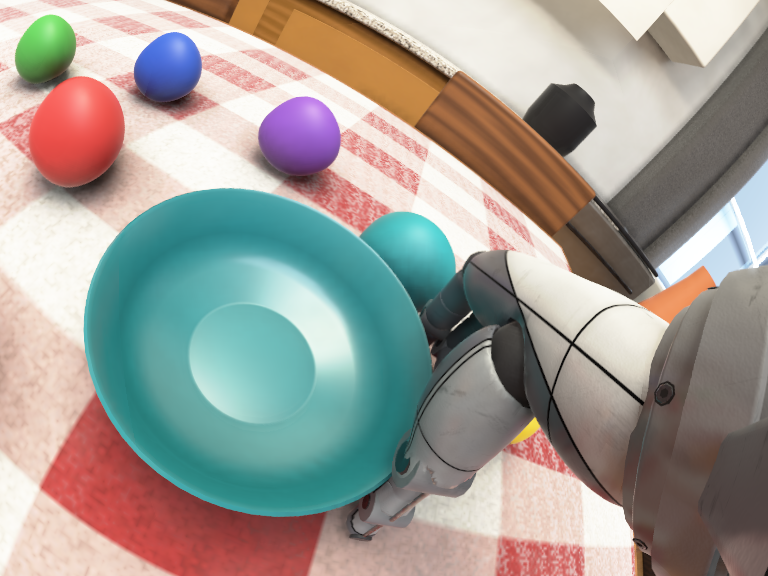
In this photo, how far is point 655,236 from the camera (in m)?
1.273

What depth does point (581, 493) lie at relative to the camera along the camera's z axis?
23.1cm

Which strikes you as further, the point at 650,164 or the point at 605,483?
the point at 650,164

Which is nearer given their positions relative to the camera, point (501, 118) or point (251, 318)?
point (251, 318)

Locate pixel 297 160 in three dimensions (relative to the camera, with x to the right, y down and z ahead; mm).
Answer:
(-68, -100, 247)

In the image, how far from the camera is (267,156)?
0.250m

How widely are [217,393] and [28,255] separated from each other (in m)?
0.134

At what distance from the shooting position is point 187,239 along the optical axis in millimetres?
146

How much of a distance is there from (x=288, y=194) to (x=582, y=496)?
0.371 m

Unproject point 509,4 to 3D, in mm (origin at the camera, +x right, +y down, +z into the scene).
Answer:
(502, -1134, 948)

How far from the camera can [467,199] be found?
0.486 metres

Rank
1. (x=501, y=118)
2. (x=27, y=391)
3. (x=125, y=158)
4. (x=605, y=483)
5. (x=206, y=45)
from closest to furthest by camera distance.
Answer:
(x=605, y=483) < (x=27, y=391) < (x=125, y=158) < (x=206, y=45) < (x=501, y=118)

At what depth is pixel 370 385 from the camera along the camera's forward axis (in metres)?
0.169

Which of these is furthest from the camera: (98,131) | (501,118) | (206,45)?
(501,118)

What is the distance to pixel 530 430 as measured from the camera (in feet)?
0.575

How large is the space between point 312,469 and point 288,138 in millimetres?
224

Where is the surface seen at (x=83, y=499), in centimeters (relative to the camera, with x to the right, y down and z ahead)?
(-11.7, 8.2, 7.5)

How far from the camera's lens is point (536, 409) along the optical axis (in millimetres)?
67

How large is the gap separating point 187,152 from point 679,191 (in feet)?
5.897

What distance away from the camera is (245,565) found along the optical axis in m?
0.097

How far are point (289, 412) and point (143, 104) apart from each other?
0.297 metres

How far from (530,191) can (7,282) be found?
0.781 m

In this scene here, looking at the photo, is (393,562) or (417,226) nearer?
(393,562)
